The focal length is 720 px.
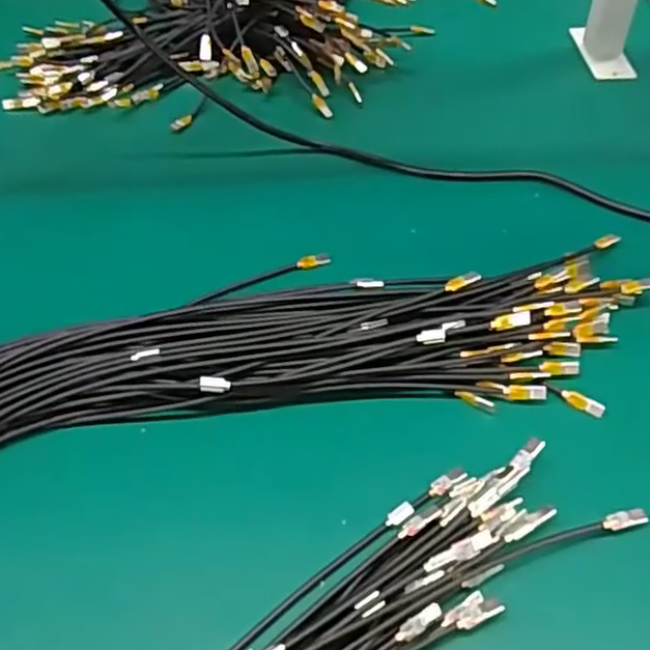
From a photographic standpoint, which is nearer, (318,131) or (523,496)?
(523,496)

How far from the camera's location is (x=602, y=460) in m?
0.397

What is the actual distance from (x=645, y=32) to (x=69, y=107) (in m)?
0.571

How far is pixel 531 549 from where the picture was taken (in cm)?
36.1

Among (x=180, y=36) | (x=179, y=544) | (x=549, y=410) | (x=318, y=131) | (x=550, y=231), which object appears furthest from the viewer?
(x=180, y=36)

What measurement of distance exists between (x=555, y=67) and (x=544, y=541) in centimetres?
49.4

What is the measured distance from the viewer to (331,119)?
0.634m

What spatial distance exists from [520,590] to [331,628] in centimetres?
9.5

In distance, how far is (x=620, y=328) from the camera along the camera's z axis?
46.1cm

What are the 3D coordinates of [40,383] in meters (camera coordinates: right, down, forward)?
(-0.166, 0.034, 0.423)

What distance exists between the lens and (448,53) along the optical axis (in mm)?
703

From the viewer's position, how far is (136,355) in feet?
1.384

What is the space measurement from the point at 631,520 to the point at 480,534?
8.2 cm

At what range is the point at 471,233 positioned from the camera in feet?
1.758

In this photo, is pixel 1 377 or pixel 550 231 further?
pixel 550 231

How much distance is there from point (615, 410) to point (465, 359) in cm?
9.0

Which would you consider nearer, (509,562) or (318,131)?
(509,562)

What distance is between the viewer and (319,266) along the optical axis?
51.6 cm

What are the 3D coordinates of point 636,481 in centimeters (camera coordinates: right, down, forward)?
(16.7, 8.4, 38.8)

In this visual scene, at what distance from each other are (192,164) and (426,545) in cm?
40.4

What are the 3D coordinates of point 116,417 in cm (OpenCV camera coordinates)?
(-12.5, 5.5, 43.4)

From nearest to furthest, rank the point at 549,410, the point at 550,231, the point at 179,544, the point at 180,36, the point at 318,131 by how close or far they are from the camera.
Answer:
the point at 549,410, the point at 179,544, the point at 550,231, the point at 318,131, the point at 180,36

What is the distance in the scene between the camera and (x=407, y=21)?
0.748 metres
